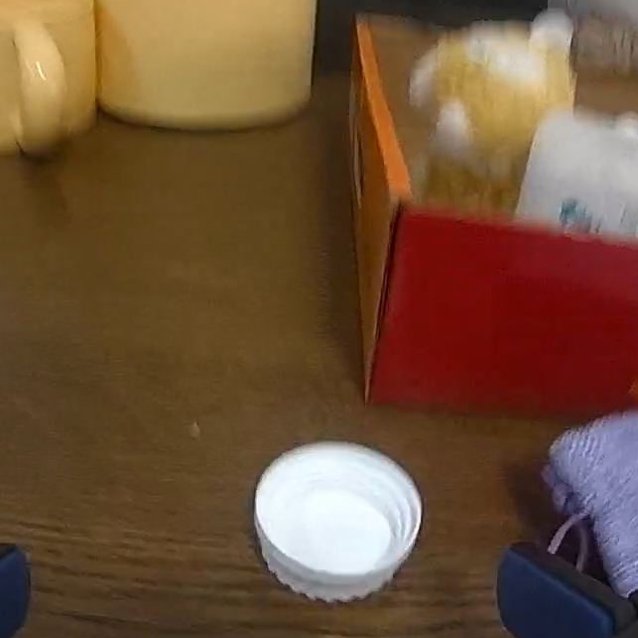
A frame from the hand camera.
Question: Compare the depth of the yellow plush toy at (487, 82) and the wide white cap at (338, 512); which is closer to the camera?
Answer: The wide white cap is in front.

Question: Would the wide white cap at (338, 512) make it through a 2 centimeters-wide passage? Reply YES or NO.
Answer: NO

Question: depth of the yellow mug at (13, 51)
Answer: Its depth is about 33.6 centimeters.

